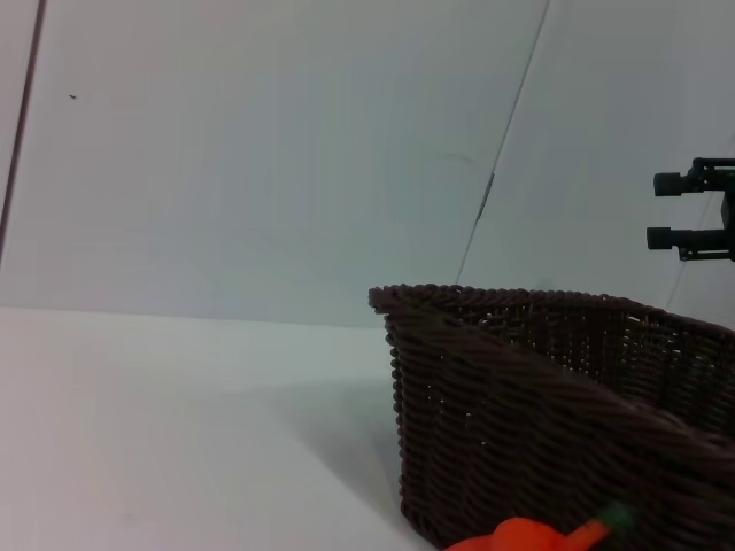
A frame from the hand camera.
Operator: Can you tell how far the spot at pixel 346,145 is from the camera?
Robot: 22.2 inches
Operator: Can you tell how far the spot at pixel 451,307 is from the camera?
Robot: 16.0 inches
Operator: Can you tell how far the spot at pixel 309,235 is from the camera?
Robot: 23.0 inches
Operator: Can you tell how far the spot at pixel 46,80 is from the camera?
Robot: 17.6 inches
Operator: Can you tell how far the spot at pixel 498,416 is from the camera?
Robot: 12.3 inches
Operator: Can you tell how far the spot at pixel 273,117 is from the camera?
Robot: 20.7 inches
